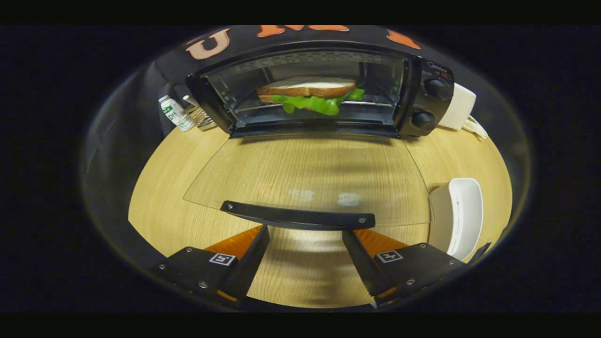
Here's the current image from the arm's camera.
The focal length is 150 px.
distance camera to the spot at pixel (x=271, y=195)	19.1 cm.
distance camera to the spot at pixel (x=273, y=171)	20.9 cm.
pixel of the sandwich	(x=310, y=94)
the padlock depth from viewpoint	Not in frame.
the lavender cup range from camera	No lavender cup in view.
